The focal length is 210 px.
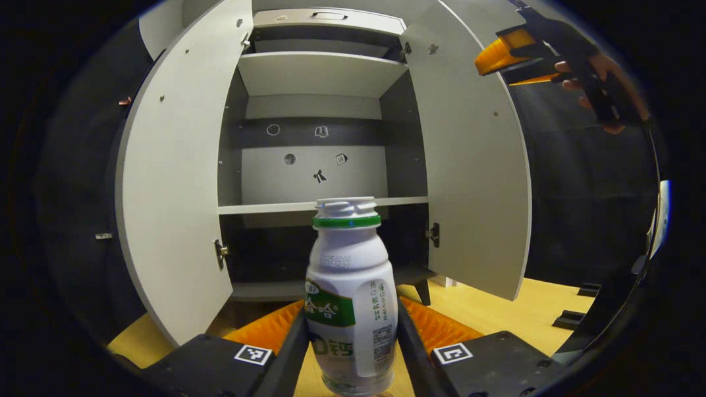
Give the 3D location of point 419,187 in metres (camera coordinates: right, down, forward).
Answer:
(0.187, -0.036, 0.567)

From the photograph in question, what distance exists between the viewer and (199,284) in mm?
240

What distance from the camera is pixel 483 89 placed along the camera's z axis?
0.964ft

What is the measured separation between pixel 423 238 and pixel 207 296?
1.707 ft

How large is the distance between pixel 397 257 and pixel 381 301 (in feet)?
1.814

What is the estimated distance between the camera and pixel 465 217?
1.275 ft

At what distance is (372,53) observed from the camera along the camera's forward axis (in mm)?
649

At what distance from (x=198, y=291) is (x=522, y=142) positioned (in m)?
0.582

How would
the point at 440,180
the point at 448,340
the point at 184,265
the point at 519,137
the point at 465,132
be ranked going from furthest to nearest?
the point at 440,180
the point at 465,132
the point at 519,137
the point at 184,265
the point at 448,340

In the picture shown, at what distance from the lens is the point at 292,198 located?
70.0 cm

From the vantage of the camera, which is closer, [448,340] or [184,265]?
[448,340]

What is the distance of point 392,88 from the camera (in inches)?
26.08

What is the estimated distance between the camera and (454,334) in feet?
0.252

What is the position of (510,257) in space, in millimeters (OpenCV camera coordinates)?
(273, 114, 278)

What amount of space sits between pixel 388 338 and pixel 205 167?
39.9 cm

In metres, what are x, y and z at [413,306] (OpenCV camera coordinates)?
(0.040, 0.081, 0.119)

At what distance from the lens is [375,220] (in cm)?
10.8

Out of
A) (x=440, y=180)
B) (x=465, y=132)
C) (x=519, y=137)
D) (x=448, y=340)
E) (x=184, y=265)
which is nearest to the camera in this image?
(x=448, y=340)

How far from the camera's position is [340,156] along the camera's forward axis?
0.745m

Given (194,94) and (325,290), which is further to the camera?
(194,94)

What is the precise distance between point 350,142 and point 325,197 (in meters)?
0.246

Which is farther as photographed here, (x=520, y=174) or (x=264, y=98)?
(x=264, y=98)

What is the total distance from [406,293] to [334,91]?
0.852 m
